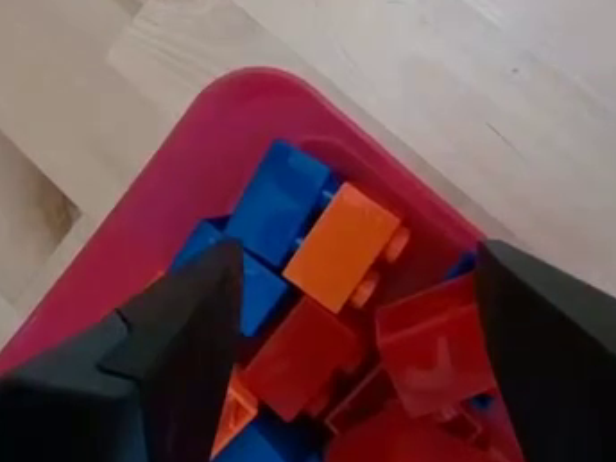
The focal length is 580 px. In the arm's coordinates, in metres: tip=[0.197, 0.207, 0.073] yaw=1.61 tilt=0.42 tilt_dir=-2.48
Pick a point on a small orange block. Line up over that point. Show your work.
Small orange block: at (346, 240)
Spot straight below the gripper: (387, 228)
Offset right in the image ≈ -0.010 m
Offset up in the image ≈ -0.003 m
Image right, in the arm's axes = (cos(yaw), sin(yaw)) = (cos(1.61), sin(1.61)) = (-0.039, 0.999)
Image up, in the arm's axes = (-sin(yaw), cos(yaw)) = (-0.999, -0.039)
Move = offset right × image right + offset up × image up = -0.010 × (-0.039, 0.999) + (-0.003) × (-0.999, -0.039) = (0.003, -0.010) m
Target = tip + move = (0.197, 0.207) + (0.003, -0.010) = (0.200, 0.197) m
Distance to move = √(0.003² + (-0.010)²) = 0.010 m
Lined up already (within 0.02 m)? 0.010 < 0.02, so yes
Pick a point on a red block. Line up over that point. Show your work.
Red block: at (310, 351)
Spot straight below the gripper: (387, 228)
Offset right in the image ≈ -0.020 m
Offset up in the image ≈ -0.034 m
Image right, in the arm's axes = (cos(yaw), sin(yaw)) = (cos(1.61), sin(1.61)) = (-0.039, 0.999)
Image up, in the arm's axes = (-sin(yaw), cos(yaw)) = (-0.999, -0.039)
Move = offset right × image right + offset up × image up = -0.020 × (-0.039, 0.999) + (-0.034) × (-0.999, -0.039) = (0.035, -0.019) m
Target = tip + move = (0.197, 0.207) + (0.035, -0.019) = (0.232, 0.188) m
Distance to move = √(0.035² + (-0.019)²) = 0.040 m
Lined up already (within 0.02 m)? 0.040 ≥ 0.02, so no
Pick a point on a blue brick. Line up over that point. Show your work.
Blue brick: at (290, 187)
Spot straight below the gripper: (387, 228)
Offset right in the image ≈ -0.026 m
Offset up in the image ≈ 0.011 m
Image right, in the arm's axes = (cos(yaw), sin(yaw)) = (cos(1.61), sin(1.61)) = (-0.039, 0.999)
Image up, in the arm's axes = (-sin(yaw), cos(yaw)) = (-0.999, -0.039)
Move = offset right × image right + offset up × image up = -0.026 × (-0.039, 0.999) + 0.011 × (-0.999, -0.039) = (-0.010, -0.026) m
Target = tip + move = (0.197, 0.207) + (-0.010, -0.026) = (0.187, 0.181) m
Distance to move = √((-0.010)² + (-0.026)²) = 0.028 m
Lined up already (within 0.02 m)? 0.028 ≥ 0.02, so no
